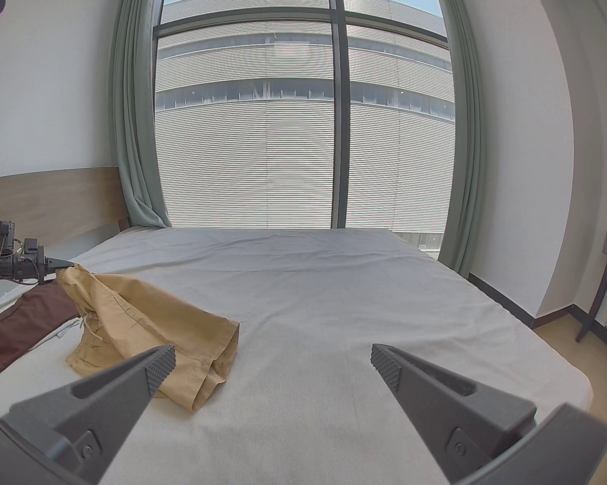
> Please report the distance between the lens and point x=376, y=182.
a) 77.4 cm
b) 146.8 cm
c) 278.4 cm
b
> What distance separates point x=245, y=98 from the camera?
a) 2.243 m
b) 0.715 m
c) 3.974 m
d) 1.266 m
d
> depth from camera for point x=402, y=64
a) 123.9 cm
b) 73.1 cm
a
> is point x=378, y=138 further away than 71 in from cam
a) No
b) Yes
a
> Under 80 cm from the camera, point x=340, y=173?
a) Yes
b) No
b
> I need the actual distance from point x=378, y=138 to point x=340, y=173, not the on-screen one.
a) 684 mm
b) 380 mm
b
